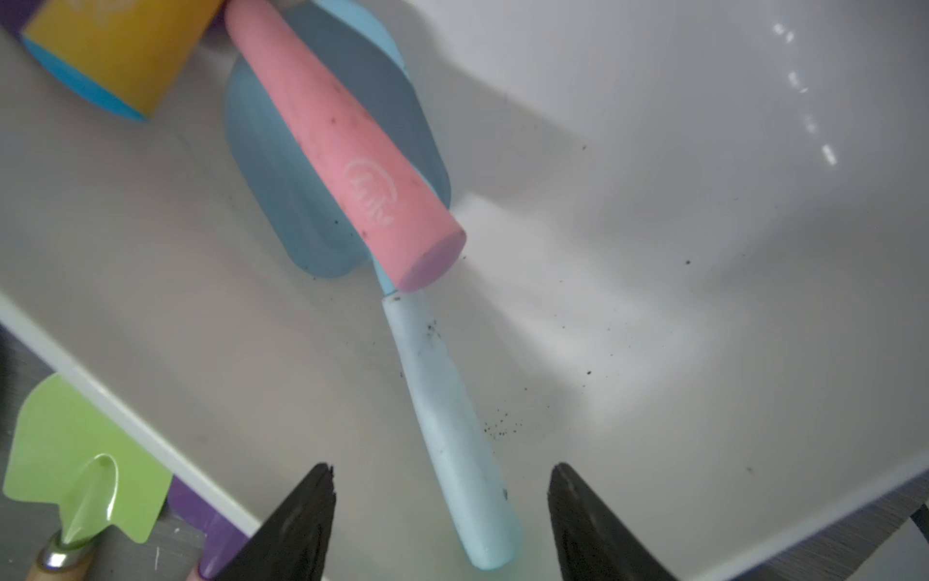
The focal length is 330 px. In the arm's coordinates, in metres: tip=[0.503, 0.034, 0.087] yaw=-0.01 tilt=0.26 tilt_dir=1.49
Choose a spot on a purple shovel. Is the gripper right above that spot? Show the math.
Purple shovel: at (227, 539)
Where the gripper would land: (447, 376)
Offset right in the picture ≈ -0.115 m
Offset up in the picture ≈ -0.085 m
Picture right, in the arm's axes = (cos(yaw), sin(yaw)) = (cos(-0.01), sin(-0.01)) = (1.000, -0.010)
Picture up, in the arm's axes = (-sin(yaw), cos(yaw)) = (0.010, 1.000)
Move = offset right × picture right + offset up × picture up = -0.115 × (1.000, -0.010) + (-0.085) × (0.010, 1.000) = (-0.116, -0.084) m
New position = tip + move = (0.503, 0.034) + (-0.116, -0.084) = (0.387, -0.050) m
Length of the move = √((-0.116)² + (-0.084)²) = 0.143 m
Lined up (within 0.02 m)? 0.143 ≥ 0.02, so no
